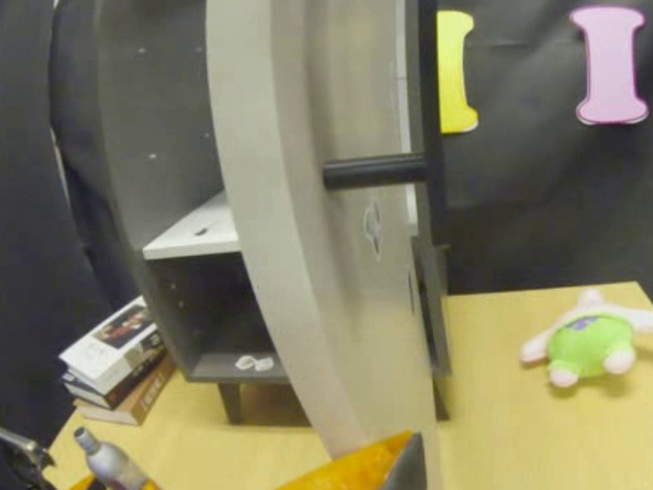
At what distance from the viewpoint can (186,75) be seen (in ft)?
1.92

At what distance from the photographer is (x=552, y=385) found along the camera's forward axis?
0.58 metres

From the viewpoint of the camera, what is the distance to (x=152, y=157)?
0.54 metres

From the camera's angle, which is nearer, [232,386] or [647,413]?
[647,413]

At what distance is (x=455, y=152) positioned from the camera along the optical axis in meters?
0.89

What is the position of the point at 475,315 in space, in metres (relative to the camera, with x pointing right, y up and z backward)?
(0.274, -0.150, -0.812)

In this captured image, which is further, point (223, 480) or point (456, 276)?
point (456, 276)

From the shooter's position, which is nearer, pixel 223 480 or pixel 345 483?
pixel 345 483

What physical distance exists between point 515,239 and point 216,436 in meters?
0.74

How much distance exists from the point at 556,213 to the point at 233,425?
78.1cm

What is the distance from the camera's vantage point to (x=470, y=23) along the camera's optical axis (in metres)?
0.79

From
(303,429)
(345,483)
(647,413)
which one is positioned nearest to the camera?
(345,483)

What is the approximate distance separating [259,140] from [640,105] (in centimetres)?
92.5

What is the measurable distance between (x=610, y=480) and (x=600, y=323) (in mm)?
265

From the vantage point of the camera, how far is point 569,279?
903 millimetres

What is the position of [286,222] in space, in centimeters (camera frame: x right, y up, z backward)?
(-1.0, 0.6, -11.3)

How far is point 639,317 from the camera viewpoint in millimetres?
537

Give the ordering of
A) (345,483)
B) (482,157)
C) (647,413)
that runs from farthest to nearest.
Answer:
(482,157) → (647,413) → (345,483)

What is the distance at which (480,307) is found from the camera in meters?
0.83

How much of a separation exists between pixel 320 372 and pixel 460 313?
0.75 metres

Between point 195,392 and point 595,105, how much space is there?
100.0cm

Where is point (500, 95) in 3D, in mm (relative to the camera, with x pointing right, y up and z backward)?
(323, 346, -821)

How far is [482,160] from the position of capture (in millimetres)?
877
